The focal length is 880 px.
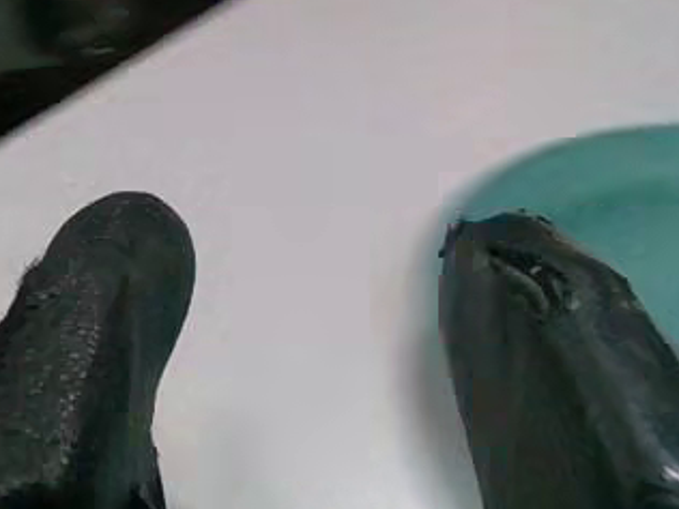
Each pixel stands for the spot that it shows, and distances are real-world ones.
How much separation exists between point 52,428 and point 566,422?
39mm

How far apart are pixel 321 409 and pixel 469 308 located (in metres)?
0.211

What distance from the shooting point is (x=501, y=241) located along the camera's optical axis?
89mm

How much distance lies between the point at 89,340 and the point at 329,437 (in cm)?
22.9

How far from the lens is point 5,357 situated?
0.221 feet

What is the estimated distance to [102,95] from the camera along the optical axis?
50.9cm

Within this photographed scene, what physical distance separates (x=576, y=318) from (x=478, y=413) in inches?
0.93

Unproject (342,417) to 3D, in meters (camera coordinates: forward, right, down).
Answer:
(0.297, 0.000, 0.053)

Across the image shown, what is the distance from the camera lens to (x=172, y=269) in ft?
0.302

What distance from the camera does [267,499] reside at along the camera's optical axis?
27.4 centimetres

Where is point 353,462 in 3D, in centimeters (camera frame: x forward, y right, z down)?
(28.3, 0.4, 6.5)

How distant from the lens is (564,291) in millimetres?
78

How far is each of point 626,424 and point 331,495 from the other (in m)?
0.219

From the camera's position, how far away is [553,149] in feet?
1.143

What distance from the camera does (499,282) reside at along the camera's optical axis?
0.281 ft

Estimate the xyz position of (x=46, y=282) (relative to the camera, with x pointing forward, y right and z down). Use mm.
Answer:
(77, -26, 3)

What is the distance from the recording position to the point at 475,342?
9.4 centimetres

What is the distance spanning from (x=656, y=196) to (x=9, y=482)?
0.324 meters
